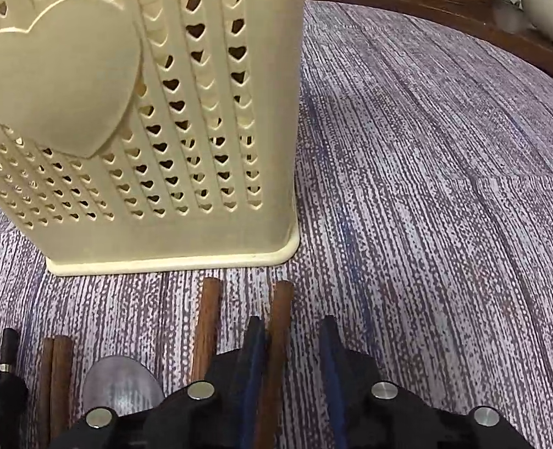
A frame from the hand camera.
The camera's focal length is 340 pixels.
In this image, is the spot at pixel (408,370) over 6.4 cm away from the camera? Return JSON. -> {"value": true}
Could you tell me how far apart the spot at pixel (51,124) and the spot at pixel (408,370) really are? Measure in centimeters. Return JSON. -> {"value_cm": 14.7}
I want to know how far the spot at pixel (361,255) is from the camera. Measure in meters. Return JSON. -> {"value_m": 0.146}
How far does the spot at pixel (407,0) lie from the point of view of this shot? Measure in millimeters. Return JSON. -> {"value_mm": 438}
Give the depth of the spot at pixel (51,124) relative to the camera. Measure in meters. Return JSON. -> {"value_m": 0.079}
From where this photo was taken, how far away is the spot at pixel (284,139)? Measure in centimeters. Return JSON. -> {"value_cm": 9.8}
